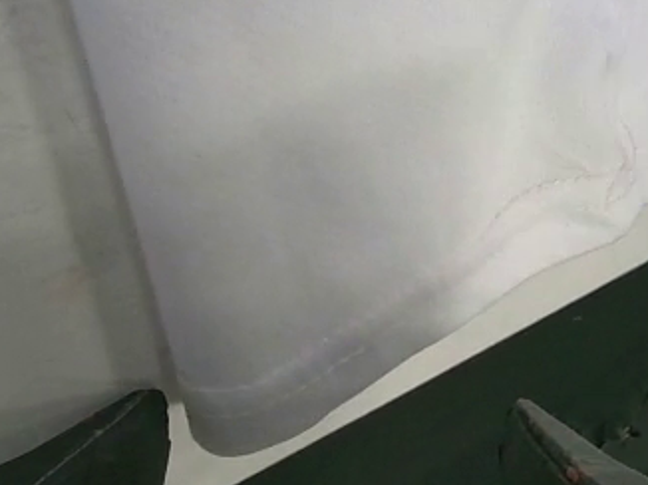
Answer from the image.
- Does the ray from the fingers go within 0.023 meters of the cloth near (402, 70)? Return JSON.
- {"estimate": false}
